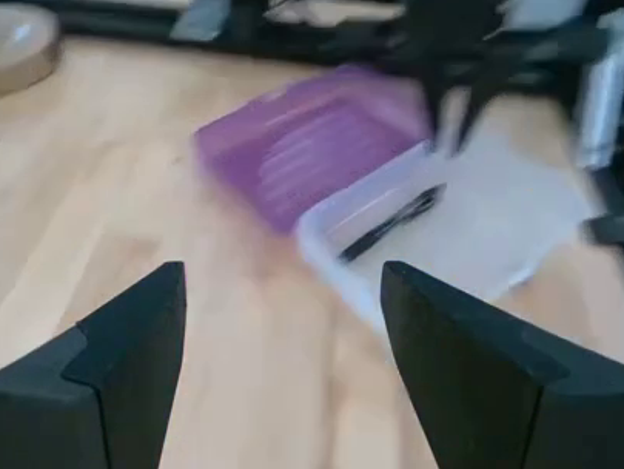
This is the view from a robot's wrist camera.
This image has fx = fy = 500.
Sideways distance, fingertips to the black pen in cm? Use signs: + is right.
15.2
After going 62 cm forward, am I still short of the black pen? Yes or no?
No
